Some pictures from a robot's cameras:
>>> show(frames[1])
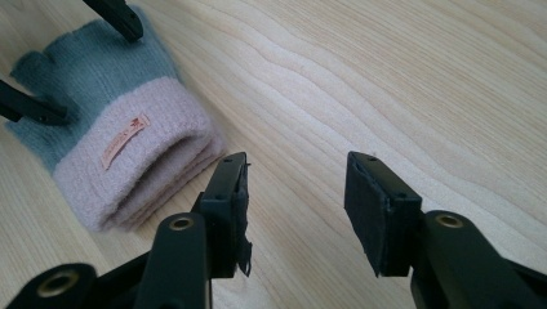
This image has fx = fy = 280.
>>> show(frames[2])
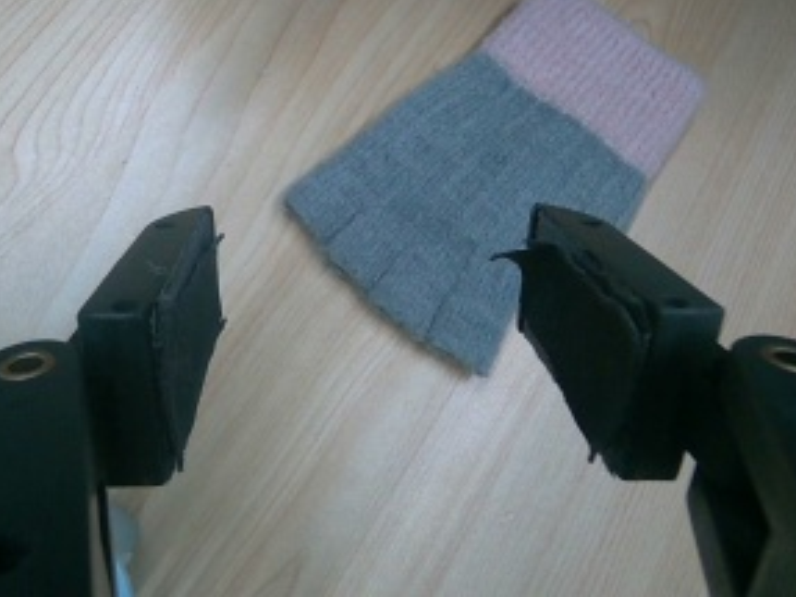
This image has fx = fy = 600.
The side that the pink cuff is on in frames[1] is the left.
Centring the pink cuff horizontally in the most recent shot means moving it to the left.
